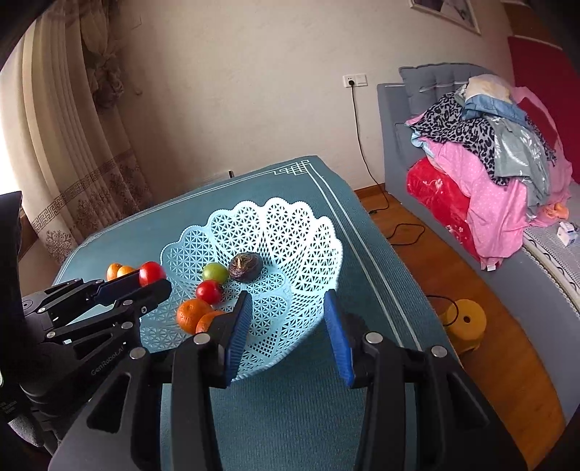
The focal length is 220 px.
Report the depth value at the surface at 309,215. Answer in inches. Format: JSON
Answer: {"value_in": 8.9}
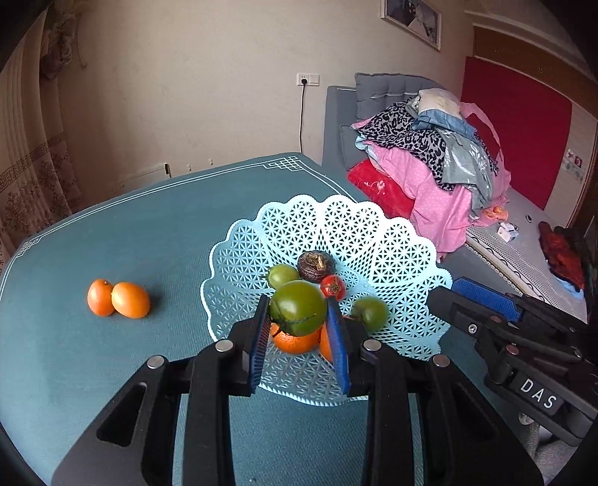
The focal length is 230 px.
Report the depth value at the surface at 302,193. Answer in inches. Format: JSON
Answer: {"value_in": 15.0}
